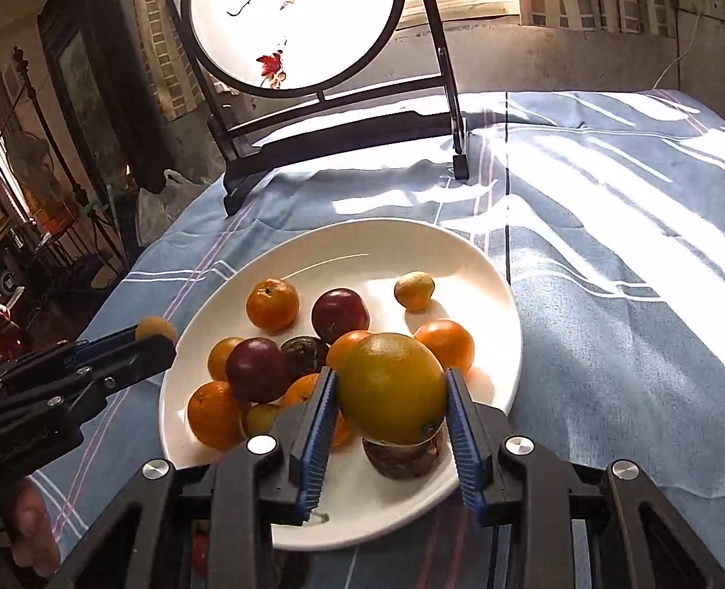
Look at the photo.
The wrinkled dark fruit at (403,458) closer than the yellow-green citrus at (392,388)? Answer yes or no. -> no
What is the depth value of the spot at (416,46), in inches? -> Estimated at 35.8 in.
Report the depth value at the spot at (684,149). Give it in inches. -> Maybe 11.8 in.
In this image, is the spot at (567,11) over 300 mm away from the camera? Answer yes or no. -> yes
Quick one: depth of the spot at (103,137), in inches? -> I'd estimate 50.0 in.
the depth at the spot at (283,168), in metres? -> The depth is 0.550 m.
